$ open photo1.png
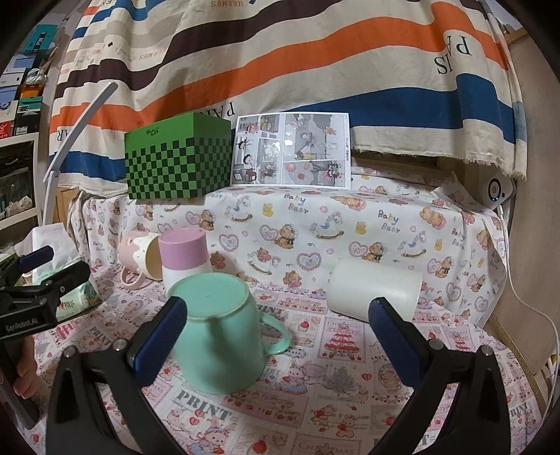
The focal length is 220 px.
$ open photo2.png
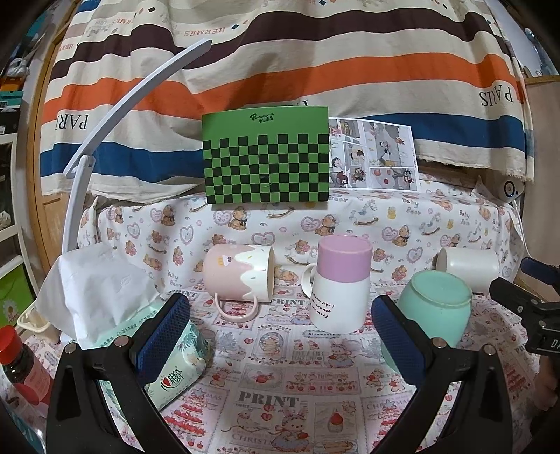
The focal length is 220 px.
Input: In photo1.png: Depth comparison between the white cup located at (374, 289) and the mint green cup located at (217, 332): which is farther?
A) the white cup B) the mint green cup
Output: A)
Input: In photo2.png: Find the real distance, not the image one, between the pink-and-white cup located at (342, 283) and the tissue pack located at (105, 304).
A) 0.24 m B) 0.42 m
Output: A)
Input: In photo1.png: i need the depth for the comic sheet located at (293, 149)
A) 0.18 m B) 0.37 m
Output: B)
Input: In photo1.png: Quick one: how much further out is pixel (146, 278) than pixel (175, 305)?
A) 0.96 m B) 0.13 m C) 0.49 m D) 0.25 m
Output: D)
